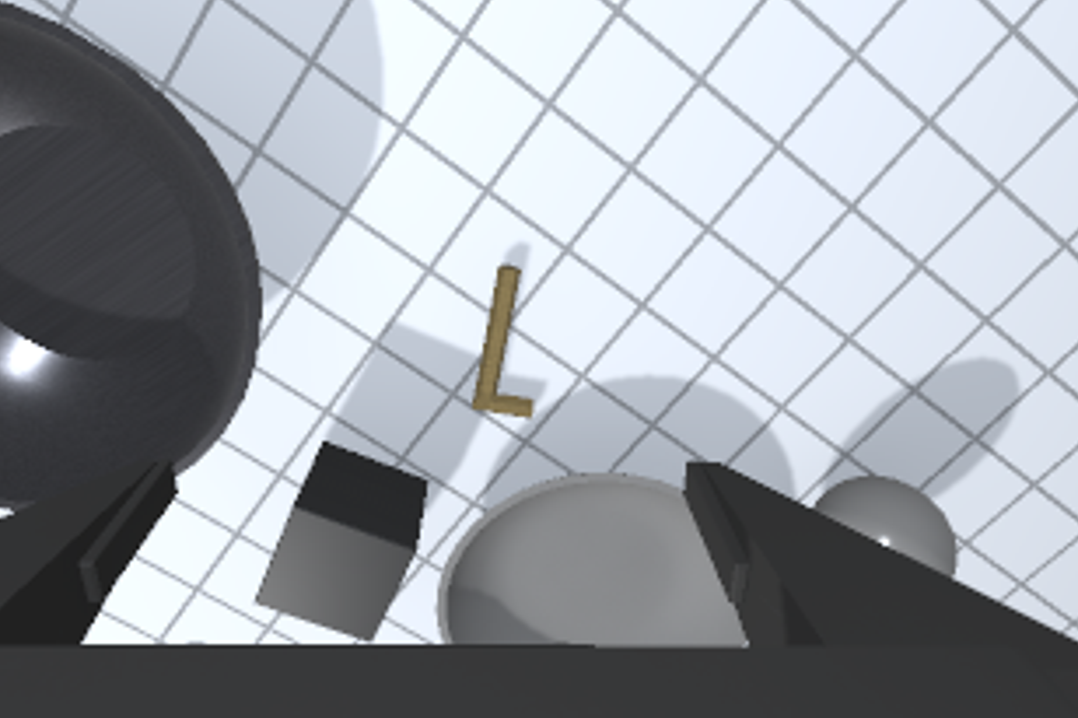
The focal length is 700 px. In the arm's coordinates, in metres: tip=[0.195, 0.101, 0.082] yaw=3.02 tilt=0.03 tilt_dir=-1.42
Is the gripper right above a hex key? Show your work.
Hex key: pixel (498, 348)
Spot straight below the gripper: (457, 312)
Offset right in the picture ≈ 0.012 m
Offset up in the picture ≈ -0.010 m
Picture right, in the arm's axes = (cos(yaw), sin(yaw)) = (cos(3.02), sin(3.02)) = (-0.993, 0.121)
Picture up, in the arm's axes = (-sin(yaw), cos(yaw)) = (-0.121, -0.993)
Move = offset right * picture right + offset up * picture up = 0.012 * (-0.993, 0.121) + (-0.010) * (-0.121, -0.993) = (-0.011, 0.011) m
New position = tip + move = (0.195, 0.101) + (-0.011, 0.011) = (0.184, 0.112) m
Distance to move = sqrt((-0.011)^2 + 0.011^2) = 0.016 m
Lined up (within 0.02 m)? 0.016 < 0.02, so yes
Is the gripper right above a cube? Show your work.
Cube: pixel (344, 544)
Spot straight below the gripper: (457, 312)
Offset right in the picture ≈ -0.029 m
Offset up in the picture ≈ -0.056 m
Picture right, in the arm's axes = (cos(yaw), sin(yaw)) = (cos(3.02), sin(3.02)) = (-0.993, 0.121)
Picture up, in the arm's axes = (-sin(yaw), cos(yaw)) = (-0.121, -0.993)
Move = offset right * picture right + offset up * picture up = -0.029 * (-0.993, 0.121) + (-0.056) * (-0.121, -0.993) = (0.036, 0.052) m
New position = tip + move = (0.195, 0.101) + (0.036, 0.052) = (0.231, 0.153) m
Distance to move = sqrt(0.036^2 + 0.052^2) = 0.063 m
Lined up (within 0.02 m)? 0.063 >= 0.02, so no
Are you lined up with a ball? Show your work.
Ball: pixel (894, 520)
Spot straight below the gripper: (457, 312)
Offset right in the picture ≈ 0.123 m
Offset up in the picture ≈ -0.049 m
Picture right, in the arm's axes = (cos(yaw), sin(yaw)) = (cos(3.02), sin(3.02)) = (-0.993, 0.121)
Picture up, in the arm's axes = (-sin(yaw), cos(yaw)) = (-0.121, -0.993)
Move = offset right * picture right + offset up * picture up = 0.123 * (-0.993, 0.121) + (-0.049) * (-0.121, -0.993) = (-0.116, 0.064) m
New position = tip + move = (0.195, 0.101) + (-0.116, 0.064) = (0.079, 0.165) m
Distance to move = sqrt((-0.116)^2 + 0.064^2) = 0.132 m
Lined up (within 0.02 m)? 0.132 >= 0.02, so no
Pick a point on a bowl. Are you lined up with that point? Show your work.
Bowl: pixel (586, 569)
Spot straight below the gripper: (457, 312)
Offset right in the picture ≈ 0.043 m
Offset up in the picture ≈ -0.088 m
Picture right, in the arm's axes = (cos(yaw), sin(yaw)) = (cos(3.02), sin(3.02)) = (-0.993, 0.121)
Picture up, in the arm's axes = (-sin(yaw), cos(yaw)) = (-0.121, -0.993)
Move = offset right * picture right + offset up * picture up = 0.043 * (-0.993, 0.121) + (-0.088) * (-0.121, -0.993) = (-0.032, 0.093) m
New position = tip + move = (0.195, 0.101) + (-0.032, 0.093) = (0.163, 0.194) m
Distance to move = sqrt((-0.032)^2 + 0.093^2) = 0.098 m
Lined up (within 0.02 m)? 0.098 >= 0.02, so no
